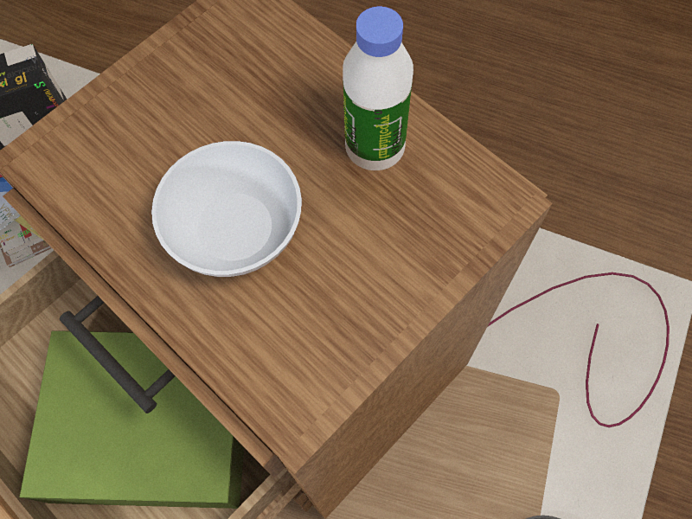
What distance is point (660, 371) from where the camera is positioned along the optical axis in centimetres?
101.1

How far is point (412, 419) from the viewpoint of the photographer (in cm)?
93.9

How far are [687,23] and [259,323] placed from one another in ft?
6.724

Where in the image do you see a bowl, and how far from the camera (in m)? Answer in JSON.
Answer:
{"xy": [227, 208], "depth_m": 0.572}

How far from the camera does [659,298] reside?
1.053 meters

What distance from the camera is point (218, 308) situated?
0.544m

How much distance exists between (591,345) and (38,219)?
2.476 ft

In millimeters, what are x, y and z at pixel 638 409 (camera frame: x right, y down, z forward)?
(398, 204, 991)

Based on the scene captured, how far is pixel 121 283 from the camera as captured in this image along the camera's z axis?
1.815 ft

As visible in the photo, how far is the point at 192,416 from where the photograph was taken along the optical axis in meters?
0.635

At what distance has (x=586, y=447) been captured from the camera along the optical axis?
976 mm

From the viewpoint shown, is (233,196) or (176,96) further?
(176,96)

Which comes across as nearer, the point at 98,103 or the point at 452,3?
the point at 98,103

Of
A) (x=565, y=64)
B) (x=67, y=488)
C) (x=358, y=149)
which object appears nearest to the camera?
(x=358, y=149)

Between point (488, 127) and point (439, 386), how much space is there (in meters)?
1.236

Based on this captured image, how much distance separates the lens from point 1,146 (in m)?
1.003

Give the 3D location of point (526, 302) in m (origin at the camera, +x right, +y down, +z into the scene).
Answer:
(0.261, 0.062, 1.054)

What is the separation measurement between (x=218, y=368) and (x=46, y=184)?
8.39 inches
